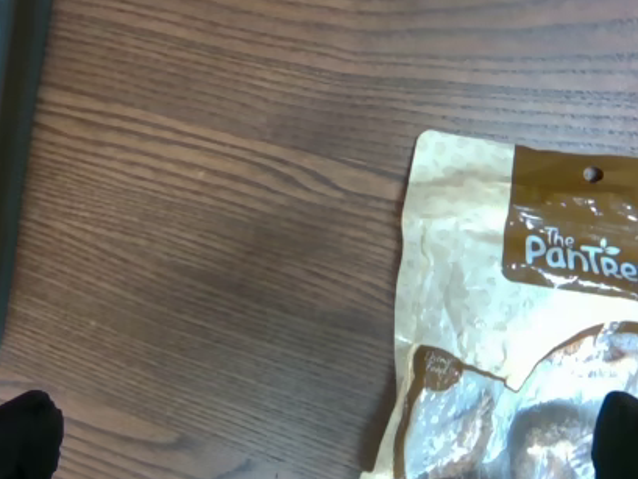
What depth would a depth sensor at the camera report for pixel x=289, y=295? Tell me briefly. Seen from the camera, pixel x=289, y=295 lies at a depth of 10.1 inches.
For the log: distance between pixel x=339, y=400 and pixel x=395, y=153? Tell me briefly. Straight-line distance, pixel x=339, y=400 to pixel x=395, y=153: 4.9 inches.
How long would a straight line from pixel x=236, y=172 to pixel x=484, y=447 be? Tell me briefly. Taking depth into account, pixel x=236, y=172 and pixel x=484, y=447 are 6.9 inches apart.
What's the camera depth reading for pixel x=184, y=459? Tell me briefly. Along the camera's viewing axis, pixel x=184, y=459 is 10.8 inches out.
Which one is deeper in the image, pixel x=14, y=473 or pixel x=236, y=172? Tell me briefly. Of pixel x=236, y=172 and pixel x=14, y=473, the more distant from the viewpoint is pixel x=236, y=172.
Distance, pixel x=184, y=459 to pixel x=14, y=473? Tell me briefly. In the real scene, pixel x=184, y=459 and pixel x=14, y=473 are separated by 8.2 inches, point to point.
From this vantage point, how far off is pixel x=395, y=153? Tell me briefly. Pixel x=395, y=153 appears at a camera distance of 9.5 inches.
